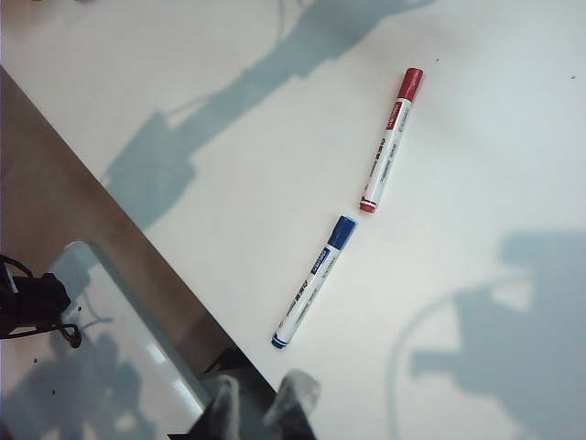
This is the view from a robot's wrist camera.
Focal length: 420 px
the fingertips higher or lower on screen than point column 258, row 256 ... lower
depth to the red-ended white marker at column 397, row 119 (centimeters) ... 40.0
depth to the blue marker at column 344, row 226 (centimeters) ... 40.2
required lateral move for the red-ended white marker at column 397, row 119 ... right
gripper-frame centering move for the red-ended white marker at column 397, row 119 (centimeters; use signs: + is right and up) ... (9.7, -4.6)
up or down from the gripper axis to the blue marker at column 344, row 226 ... down
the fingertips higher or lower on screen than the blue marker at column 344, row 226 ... lower
